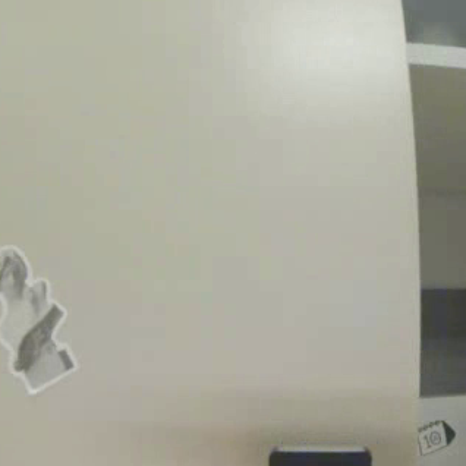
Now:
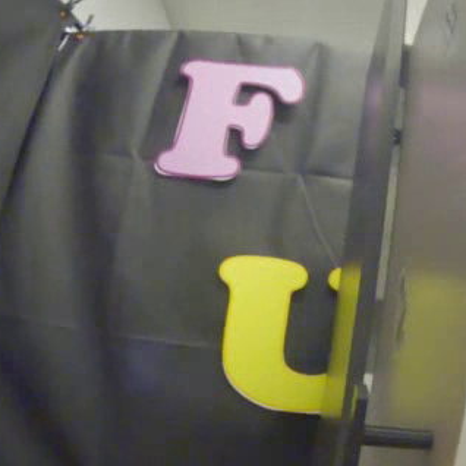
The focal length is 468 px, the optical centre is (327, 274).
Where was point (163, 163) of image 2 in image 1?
hidden
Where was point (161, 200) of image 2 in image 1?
hidden
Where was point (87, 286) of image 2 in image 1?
out of view
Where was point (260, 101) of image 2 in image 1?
hidden
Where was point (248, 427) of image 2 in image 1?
hidden
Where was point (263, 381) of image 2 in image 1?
hidden
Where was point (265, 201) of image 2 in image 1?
hidden
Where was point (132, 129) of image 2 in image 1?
out of view
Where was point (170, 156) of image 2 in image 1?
hidden
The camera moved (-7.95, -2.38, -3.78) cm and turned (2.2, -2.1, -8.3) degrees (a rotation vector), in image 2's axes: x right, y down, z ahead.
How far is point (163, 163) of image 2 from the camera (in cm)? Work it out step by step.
In image 1: hidden, so can't triangulate
Depth by eye ≈ 74.4 cm
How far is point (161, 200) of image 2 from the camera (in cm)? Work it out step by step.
In image 1: hidden, so can't triangulate
Depth by eye ≈ 72.8 cm
